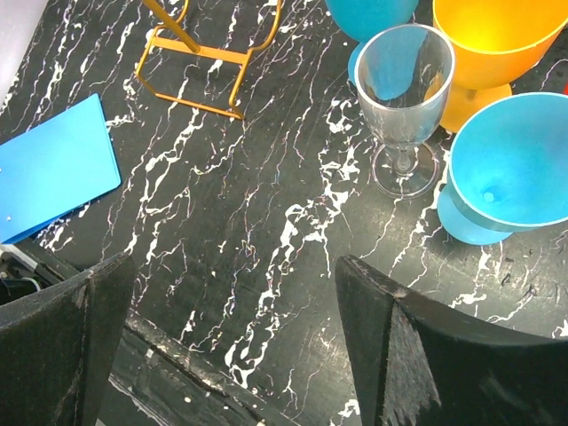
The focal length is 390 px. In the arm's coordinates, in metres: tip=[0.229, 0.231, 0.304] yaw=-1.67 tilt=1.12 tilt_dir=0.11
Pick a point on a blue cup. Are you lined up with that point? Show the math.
Blue cup: at (535, 154)
Going straight down, the gripper lands at: (349, 283)
Error right in the image: about 0.153 m
Error up in the image: about 0.086 m
Image right, in the arm's axes = (cos(yaw), sin(yaw)) = (cos(-1.67), sin(-1.67)) = (-0.099, -0.995)
Image up, in the arm's axes = (-sin(yaw), cos(yaw)) = (0.995, -0.099)
Move = error right * image right + error up * image up = 0.153 * (-0.099, -0.995) + 0.086 * (0.995, -0.099) = (0.070, -0.161) m
Target = tip + move = (0.229, 0.231) + (0.070, -0.161) = (0.299, 0.070) m
Length of the move = sqrt(0.070^2 + (-0.161)^2) = 0.176 m
Lined up (within 0.02 m)? 0.176 >= 0.02, so no
